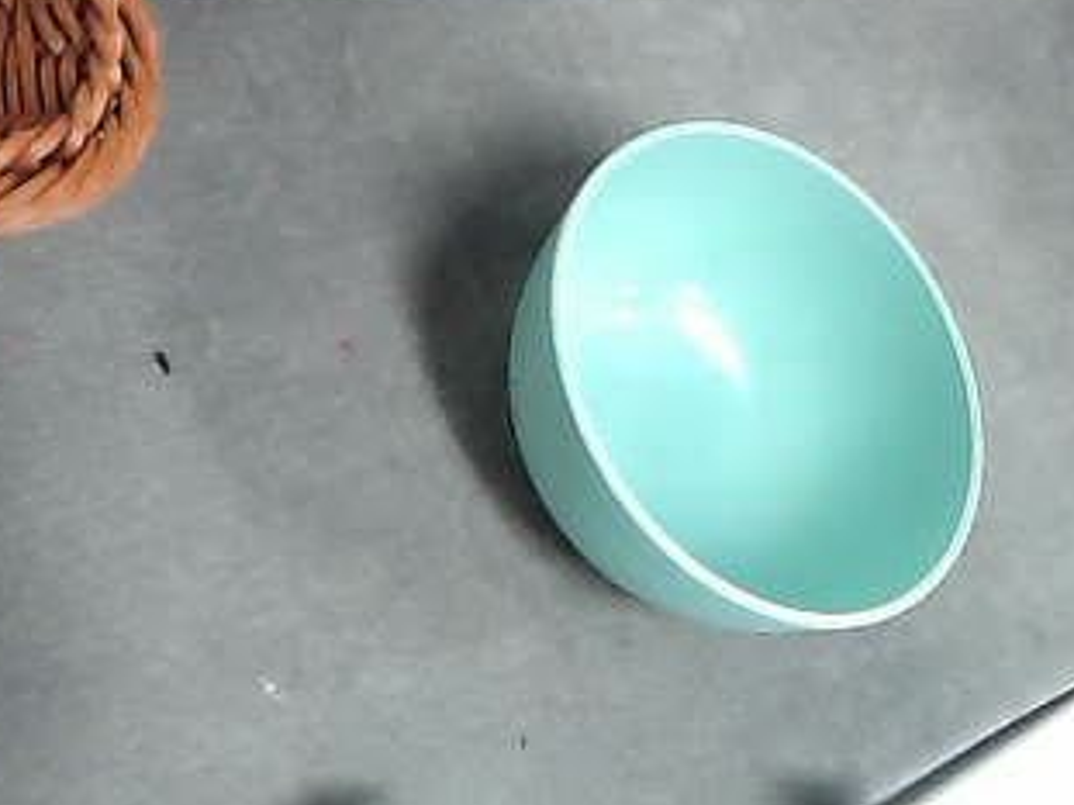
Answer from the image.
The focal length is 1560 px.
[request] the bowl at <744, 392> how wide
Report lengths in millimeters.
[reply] 120mm
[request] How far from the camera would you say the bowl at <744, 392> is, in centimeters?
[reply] 41.0cm
